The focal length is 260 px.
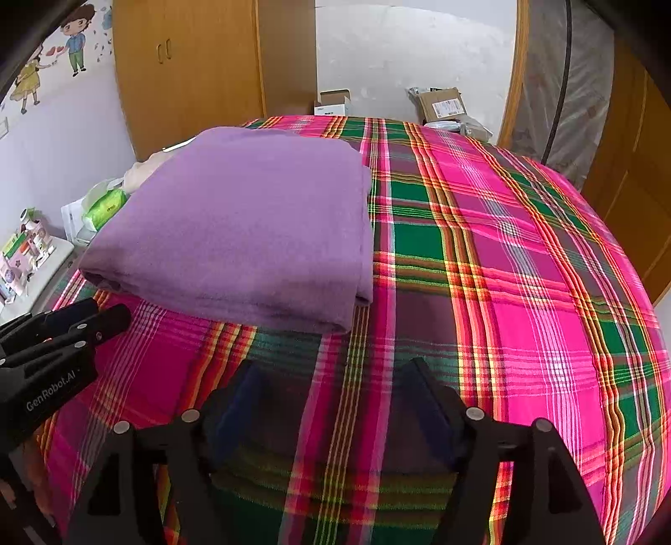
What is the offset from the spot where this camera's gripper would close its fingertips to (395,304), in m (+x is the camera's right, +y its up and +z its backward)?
(0.035, 0.031, -0.017)

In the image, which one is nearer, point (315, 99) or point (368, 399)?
point (368, 399)

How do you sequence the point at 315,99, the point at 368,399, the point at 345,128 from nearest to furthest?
the point at 368,399 → the point at 345,128 → the point at 315,99

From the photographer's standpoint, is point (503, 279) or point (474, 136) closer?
point (503, 279)

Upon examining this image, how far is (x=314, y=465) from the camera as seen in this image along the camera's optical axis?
0.304 ft

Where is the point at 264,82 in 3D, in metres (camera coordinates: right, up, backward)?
(-0.219, 0.678, -0.593)

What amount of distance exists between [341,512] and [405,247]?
6.54 inches

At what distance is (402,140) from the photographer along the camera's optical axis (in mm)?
343

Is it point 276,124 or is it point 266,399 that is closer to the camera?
point 266,399

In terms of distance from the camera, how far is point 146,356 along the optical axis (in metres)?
0.122

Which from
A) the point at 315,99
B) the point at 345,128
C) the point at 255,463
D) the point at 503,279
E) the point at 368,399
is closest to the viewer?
the point at 255,463

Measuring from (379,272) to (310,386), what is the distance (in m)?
0.084

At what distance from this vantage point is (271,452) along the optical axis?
96 mm

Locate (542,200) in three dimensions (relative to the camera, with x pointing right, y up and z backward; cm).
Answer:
(29.5, 13.3, -25.4)

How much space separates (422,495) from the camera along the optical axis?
0.081 m

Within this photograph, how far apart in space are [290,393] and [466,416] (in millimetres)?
78

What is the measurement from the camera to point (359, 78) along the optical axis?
36.60 inches

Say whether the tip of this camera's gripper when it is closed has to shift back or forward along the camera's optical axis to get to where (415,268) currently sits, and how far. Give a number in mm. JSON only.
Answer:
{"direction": "forward", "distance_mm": 35}

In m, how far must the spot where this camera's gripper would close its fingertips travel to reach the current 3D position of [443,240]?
0.128

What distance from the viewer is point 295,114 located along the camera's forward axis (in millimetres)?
891

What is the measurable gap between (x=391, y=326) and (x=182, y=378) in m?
0.117

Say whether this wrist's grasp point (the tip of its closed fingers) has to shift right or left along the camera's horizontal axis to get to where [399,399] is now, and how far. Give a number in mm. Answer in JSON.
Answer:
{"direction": "right", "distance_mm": 30}

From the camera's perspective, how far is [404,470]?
3.53 inches

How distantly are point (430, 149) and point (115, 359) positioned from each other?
0.438m

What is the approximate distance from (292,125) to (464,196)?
337mm

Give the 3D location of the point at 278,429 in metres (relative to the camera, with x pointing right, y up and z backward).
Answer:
(-0.025, -0.061, -0.103)

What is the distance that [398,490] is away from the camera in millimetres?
84
